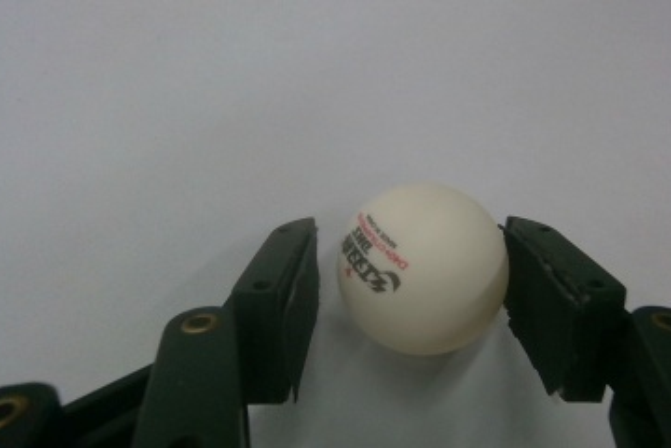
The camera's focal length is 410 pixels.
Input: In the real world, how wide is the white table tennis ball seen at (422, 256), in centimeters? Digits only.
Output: 3.2
